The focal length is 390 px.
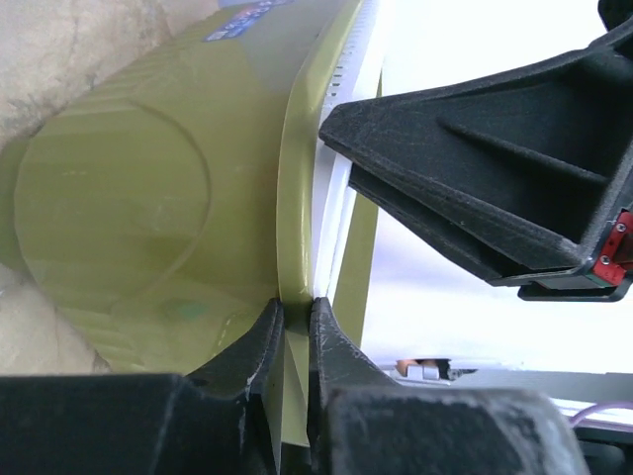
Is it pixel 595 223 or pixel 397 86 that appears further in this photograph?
pixel 397 86

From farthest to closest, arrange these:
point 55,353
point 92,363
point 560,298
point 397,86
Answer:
point 397,86 → point 92,363 → point 55,353 → point 560,298

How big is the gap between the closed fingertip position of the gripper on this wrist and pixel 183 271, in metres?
0.051

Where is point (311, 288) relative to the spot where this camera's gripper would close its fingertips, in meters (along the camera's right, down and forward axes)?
(0.005, -0.008, -0.014)

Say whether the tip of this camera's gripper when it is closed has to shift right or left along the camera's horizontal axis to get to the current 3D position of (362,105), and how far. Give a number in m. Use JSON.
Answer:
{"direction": "right", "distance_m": 0.021}

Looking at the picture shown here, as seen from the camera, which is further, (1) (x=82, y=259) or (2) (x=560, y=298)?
(1) (x=82, y=259)

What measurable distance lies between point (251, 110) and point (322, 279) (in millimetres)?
75

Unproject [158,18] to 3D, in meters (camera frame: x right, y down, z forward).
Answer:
(-0.133, -0.182, 0.311)

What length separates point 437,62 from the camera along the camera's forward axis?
0.445 metres

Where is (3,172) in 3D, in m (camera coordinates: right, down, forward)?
(-0.159, -0.034, 0.190)

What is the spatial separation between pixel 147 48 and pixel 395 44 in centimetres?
27.3

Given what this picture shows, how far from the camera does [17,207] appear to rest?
0.177 meters

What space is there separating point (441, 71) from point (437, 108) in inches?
15.18

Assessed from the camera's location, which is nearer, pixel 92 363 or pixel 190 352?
pixel 190 352

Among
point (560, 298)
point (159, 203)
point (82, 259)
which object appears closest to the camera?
point (560, 298)

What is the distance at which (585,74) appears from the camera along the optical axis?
0.115 meters

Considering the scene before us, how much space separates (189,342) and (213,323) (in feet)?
0.082

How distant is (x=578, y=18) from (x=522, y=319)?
0.448 metres

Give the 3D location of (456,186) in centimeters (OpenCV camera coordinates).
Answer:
(3.9, -1.6, 11.1)

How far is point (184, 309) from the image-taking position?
0.550 ft

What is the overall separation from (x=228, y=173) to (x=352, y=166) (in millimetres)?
47

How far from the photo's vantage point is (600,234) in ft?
0.325

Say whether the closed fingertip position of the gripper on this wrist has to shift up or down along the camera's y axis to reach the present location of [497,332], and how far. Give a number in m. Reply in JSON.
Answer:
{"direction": "down", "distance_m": 0.136}

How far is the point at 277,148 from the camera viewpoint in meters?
0.143

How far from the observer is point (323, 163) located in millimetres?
133

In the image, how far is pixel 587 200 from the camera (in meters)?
0.104

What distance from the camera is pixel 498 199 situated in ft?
0.360
